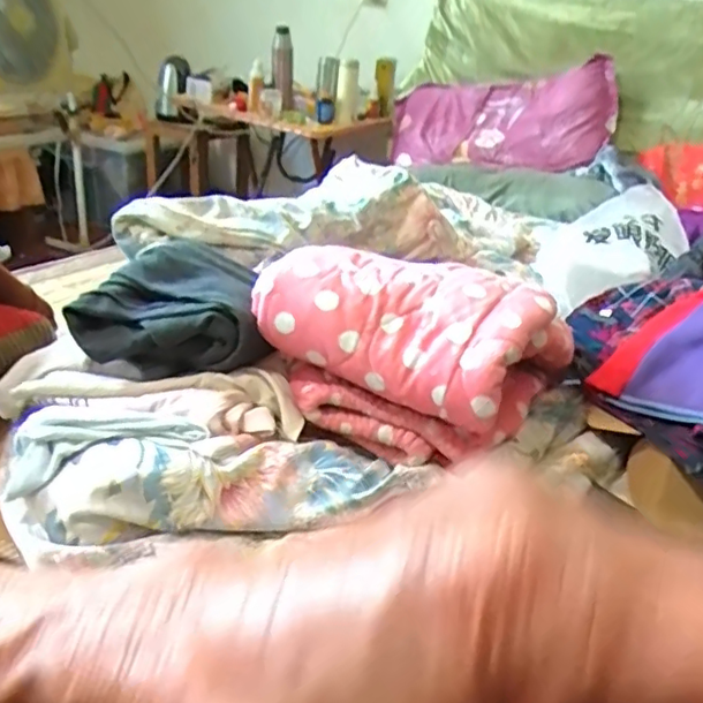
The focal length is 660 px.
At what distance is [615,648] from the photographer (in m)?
0.090

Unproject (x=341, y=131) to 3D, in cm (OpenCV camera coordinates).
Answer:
(-2.8, -62.4, 187.9)

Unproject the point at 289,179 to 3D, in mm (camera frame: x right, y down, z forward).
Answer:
(-207, -577, 2215)

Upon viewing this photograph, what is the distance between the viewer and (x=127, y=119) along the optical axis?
7.218 ft

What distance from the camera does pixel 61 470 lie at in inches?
22.61

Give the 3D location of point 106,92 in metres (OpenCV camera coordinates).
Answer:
(-0.757, -0.800, 2.044)

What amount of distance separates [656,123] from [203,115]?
1.228 metres

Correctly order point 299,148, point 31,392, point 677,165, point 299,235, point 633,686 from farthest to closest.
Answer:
point 299,148
point 677,165
point 299,235
point 31,392
point 633,686

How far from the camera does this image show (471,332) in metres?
0.587

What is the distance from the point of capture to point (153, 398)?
0.614 metres

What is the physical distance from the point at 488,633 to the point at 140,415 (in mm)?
540

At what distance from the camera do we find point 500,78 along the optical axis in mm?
1793

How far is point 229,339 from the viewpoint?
0.637 metres

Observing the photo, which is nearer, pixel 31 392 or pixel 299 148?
pixel 31 392

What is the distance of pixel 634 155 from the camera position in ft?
5.737

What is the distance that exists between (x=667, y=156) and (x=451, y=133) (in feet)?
1.875

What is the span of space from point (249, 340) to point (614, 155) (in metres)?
1.399

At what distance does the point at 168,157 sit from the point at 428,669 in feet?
6.991

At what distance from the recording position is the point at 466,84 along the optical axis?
72.11 inches

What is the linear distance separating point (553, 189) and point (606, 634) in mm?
1703

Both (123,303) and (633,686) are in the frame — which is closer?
(633,686)

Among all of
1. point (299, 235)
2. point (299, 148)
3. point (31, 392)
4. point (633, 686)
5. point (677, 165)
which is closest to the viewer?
point (633, 686)

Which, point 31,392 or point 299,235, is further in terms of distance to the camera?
point 299,235
